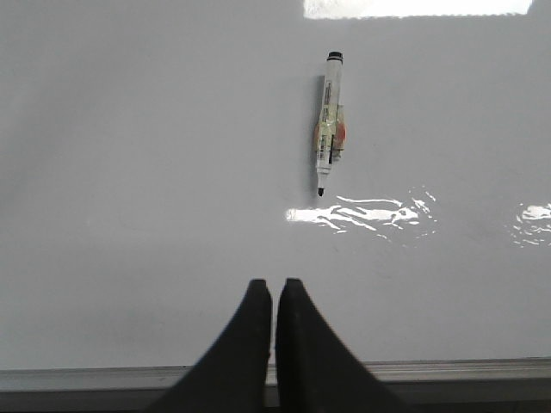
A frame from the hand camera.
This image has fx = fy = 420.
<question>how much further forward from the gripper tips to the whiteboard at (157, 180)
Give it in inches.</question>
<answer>Approximately 11.3 in.</answer>
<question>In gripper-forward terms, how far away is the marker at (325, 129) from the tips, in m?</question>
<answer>Approximately 0.289 m.</answer>
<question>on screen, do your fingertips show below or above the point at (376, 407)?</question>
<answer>Above.</answer>
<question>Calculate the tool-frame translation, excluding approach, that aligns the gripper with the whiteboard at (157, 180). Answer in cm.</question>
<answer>10.8 cm to the left, 6.2 cm down.</answer>
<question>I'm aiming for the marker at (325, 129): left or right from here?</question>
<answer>Right.</answer>
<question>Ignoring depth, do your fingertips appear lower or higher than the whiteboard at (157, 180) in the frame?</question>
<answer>Lower.</answer>
